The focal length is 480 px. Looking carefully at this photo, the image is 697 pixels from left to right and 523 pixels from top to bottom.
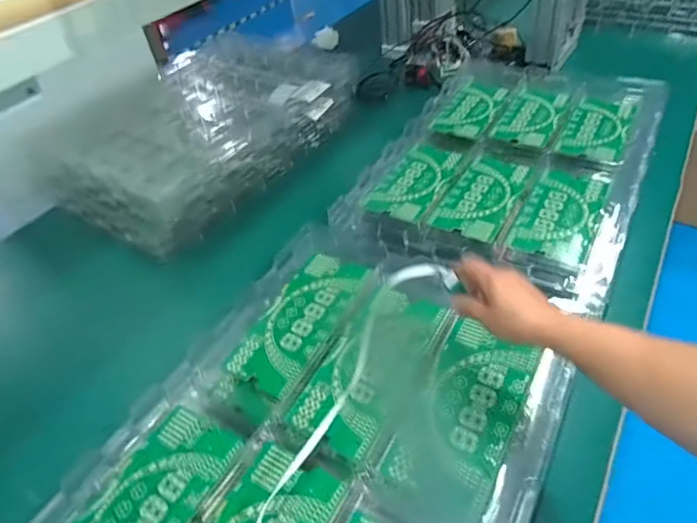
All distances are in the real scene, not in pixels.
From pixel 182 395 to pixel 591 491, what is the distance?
0.51 m

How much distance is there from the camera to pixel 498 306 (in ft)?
1.59

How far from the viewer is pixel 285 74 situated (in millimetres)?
1153

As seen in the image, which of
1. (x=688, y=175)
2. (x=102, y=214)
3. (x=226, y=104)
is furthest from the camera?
(x=688, y=175)

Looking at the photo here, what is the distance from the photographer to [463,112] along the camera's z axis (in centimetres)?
101.7

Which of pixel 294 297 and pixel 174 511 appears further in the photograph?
pixel 294 297

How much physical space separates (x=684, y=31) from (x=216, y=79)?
48.73 inches

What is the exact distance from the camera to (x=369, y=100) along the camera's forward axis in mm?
1255

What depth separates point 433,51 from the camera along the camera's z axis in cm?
132.9

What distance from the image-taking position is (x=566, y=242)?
72.6 cm

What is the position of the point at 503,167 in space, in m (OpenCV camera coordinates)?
(0.285, -0.173, 0.886)

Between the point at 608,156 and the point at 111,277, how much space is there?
119.3cm

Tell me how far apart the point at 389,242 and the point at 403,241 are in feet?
0.08

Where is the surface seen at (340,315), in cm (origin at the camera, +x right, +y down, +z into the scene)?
(-1.2, 7.6, 68.3)

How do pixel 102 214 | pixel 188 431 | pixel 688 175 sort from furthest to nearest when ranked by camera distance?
pixel 688 175, pixel 102 214, pixel 188 431

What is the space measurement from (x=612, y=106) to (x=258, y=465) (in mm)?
923

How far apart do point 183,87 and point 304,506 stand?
1015mm

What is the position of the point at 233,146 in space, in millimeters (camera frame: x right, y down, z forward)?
(-236, -236, 987)

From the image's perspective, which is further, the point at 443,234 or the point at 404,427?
the point at 443,234

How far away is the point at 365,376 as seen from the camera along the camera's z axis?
0.61m

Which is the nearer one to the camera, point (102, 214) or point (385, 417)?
point (385, 417)

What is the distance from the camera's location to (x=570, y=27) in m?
1.23

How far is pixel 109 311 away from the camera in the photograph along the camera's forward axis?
1269mm
